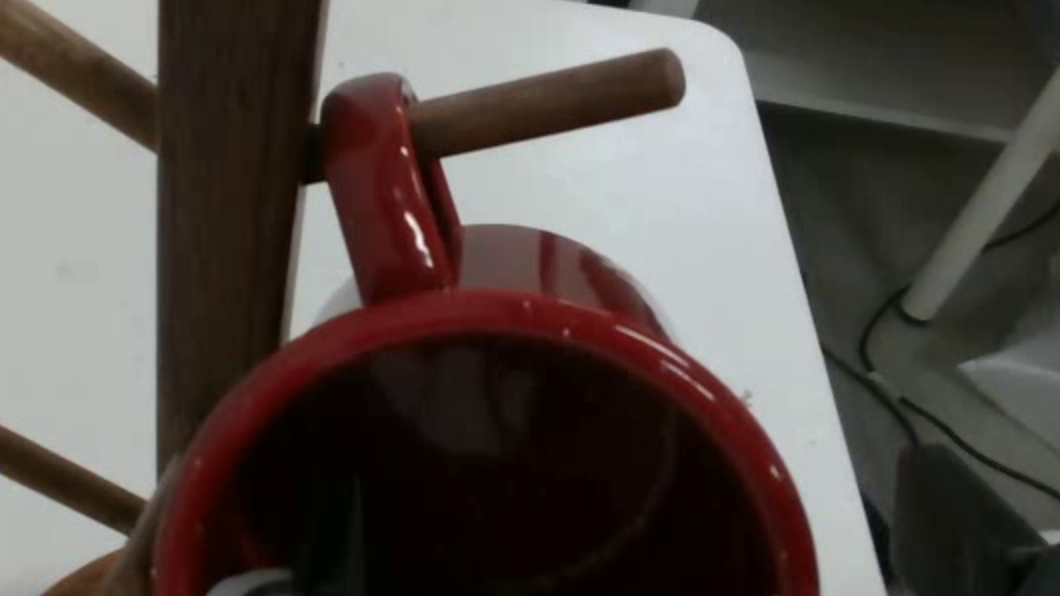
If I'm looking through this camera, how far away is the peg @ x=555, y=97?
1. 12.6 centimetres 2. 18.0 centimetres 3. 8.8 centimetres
2. 18.0 centimetres
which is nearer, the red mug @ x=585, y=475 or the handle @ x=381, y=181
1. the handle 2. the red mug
1. the handle
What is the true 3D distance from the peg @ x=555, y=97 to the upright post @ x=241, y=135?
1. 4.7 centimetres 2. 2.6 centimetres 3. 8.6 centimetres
1. 4.7 centimetres
